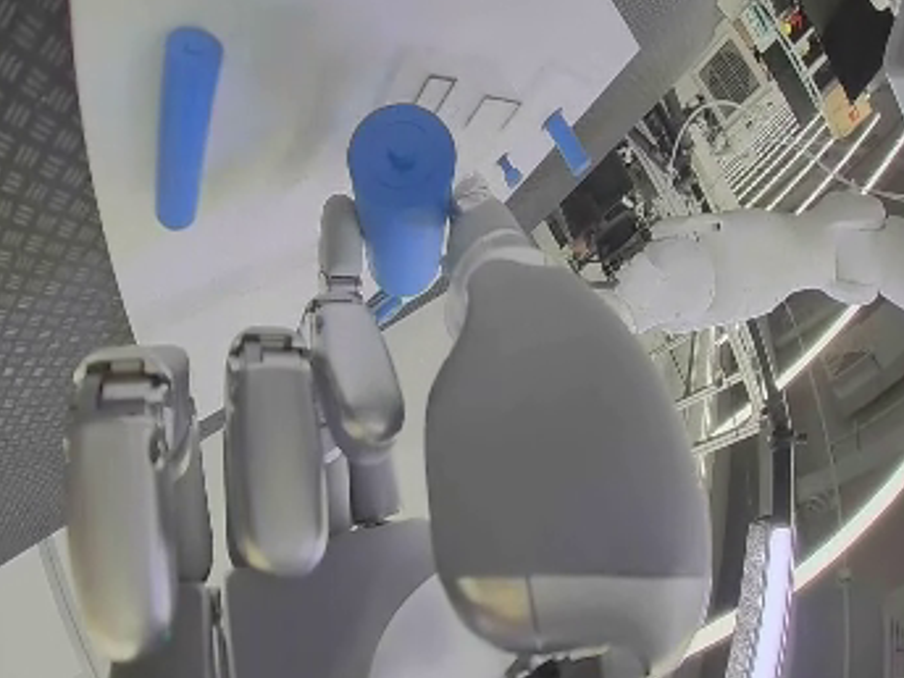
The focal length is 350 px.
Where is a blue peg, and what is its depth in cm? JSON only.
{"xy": [187, 122], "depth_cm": 7.4}
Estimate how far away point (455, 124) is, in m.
0.161
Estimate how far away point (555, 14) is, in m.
0.155
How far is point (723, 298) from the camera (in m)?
0.302
